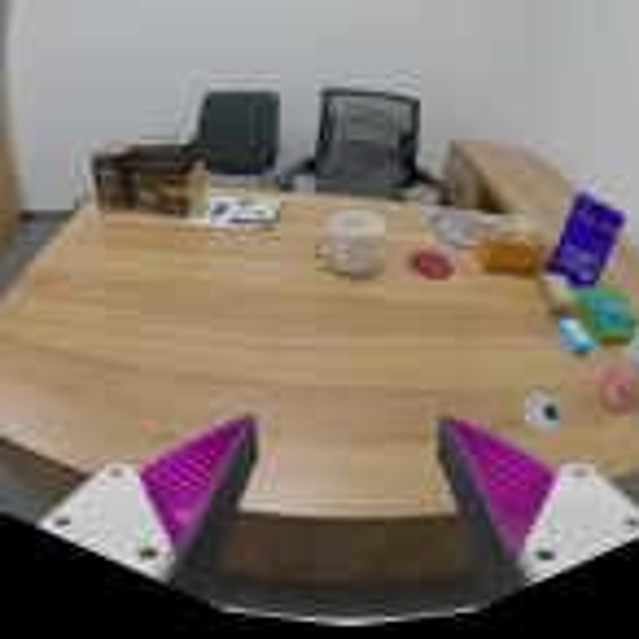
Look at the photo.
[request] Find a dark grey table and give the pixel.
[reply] Can't see any dark grey table
